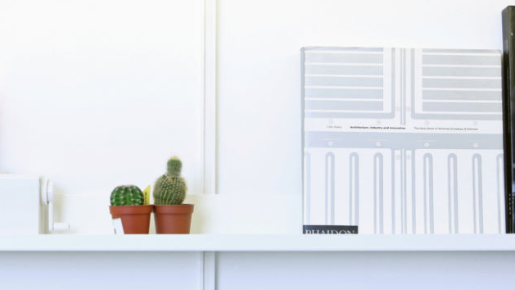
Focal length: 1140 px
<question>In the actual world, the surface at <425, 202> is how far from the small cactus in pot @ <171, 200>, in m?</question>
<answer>They're about 0.325 m apart.</answer>
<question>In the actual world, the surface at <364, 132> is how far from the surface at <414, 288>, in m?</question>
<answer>They're about 0.217 m apart.</answer>
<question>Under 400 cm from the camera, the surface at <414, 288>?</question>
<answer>Yes</answer>
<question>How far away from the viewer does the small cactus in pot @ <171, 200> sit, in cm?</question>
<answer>Roughly 140.2 cm.</answer>
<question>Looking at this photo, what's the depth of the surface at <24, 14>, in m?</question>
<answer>The camera is 1.477 m from the surface at <24, 14>.</answer>
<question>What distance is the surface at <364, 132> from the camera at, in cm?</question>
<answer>Maybe 145.5 cm.</answer>
